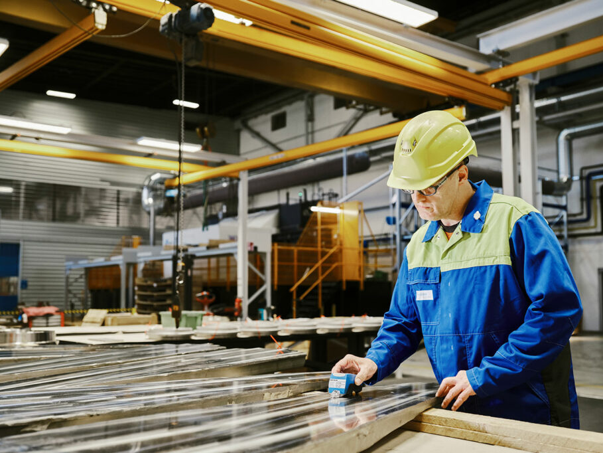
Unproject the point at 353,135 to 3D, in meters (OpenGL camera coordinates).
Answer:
(0.88, 1.53, -9.45)

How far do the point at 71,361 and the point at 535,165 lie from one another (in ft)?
21.2

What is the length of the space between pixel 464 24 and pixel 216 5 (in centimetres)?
1308

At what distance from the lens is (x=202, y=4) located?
4311 mm

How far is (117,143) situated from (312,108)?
1194 cm

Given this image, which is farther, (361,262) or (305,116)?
(305,116)

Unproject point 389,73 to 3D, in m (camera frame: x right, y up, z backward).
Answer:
(1.07, 1.86, -6.86)

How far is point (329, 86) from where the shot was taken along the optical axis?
30.3 ft

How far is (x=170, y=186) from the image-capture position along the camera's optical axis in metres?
14.5

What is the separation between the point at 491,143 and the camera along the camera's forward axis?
18.8 metres

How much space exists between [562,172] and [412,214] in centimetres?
505

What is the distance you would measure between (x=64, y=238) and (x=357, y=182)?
1150 cm

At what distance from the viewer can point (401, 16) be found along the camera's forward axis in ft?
18.5

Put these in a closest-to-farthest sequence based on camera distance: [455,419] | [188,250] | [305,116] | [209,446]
1. [209,446]
2. [455,419]
3. [188,250]
4. [305,116]

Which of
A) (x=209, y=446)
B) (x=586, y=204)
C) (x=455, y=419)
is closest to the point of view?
(x=209, y=446)

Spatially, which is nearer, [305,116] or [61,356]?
[61,356]

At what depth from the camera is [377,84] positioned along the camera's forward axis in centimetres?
908

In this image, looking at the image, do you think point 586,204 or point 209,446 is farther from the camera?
point 586,204

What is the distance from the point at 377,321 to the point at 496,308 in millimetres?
5076

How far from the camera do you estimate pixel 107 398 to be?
1.59 m

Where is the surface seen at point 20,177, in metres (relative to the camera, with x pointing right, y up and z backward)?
(-10.48, 1.84, -20.90)

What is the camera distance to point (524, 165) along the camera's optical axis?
7.35m

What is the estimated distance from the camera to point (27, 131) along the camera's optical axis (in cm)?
995
